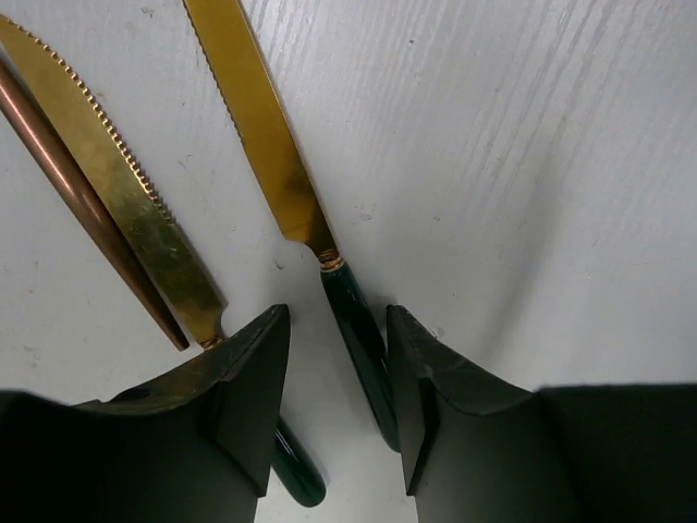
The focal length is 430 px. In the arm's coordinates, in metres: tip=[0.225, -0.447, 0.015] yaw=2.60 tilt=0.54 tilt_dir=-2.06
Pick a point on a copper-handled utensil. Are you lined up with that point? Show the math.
Copper-handled utensil: at (37, 135)
Going straight down, the gripper lands at: (334, 314)
Gap right in the image: about -0.086 m
Gap up in the image: about 0.061 m
Image right, in the arm's axes = (cos(yaw), sin(yaw)) = (cos(2.60), sin(2.60)) = (-0.857, 0.516)
Image up, in the arm's axes = (-sin(yaw), cos(yaw)) = (-0.516, -0.857)
Move = gap right * image right + gap up * image up = -0.086 * (-0.857, 0.516) + 0.061 * (-0.516, -0.857) = (0.042, -0.097) m
Goal = tip + move = (0.225, -0.447) + (0.042, -0.097) = (0.267, -0.544) m
Length of the move = sqrt(0.042^2 + (-0.097)^2) = 0.106 m
Lined up (within 0.02 m)? 0.106 >= 0.02, so no
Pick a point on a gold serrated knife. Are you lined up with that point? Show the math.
Gold serrated knife: at (221, 24)
Going straight down, the gripper lands at: (334, 314)
Gap right in the image: about -0.028 m
Gap up in the image: about 0.089 m
Image right, in the arm's axes = (cos(yaw), sin(yaw)) = (cos(2.60), sin(2.60)) = (-0.857, 0.516)
Image up, in the arm's axes = (-sin(yaw), cos(yaw)) = (-0.516, -0.857)
Move = gap right * image right + gap up * image up = -0.028 * (-0.857, 0.516) + 0.089 * (-0.516, -0.857) = (-0.022, -0.091) m
Goal = tip + move = (0.225, -0.447) + (-0.022, -0.091) = (0.203, -0.538) m
Length of the move = sqrt((-0.022)^2 + (-0.091)^2) = 0.094 m
Lined up (within 0.02 m)? 0.094 >= 0.02, so no
